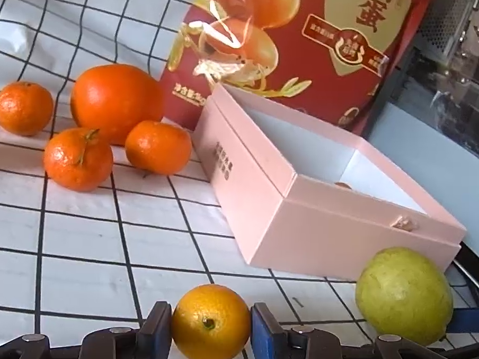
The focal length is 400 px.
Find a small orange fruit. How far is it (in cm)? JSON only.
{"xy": [78, 157], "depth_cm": 22.8}
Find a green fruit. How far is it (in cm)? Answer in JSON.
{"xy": [405, 298], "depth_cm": 20.8}
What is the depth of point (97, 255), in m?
0.204
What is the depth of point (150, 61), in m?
0.454
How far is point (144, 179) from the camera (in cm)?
29.6
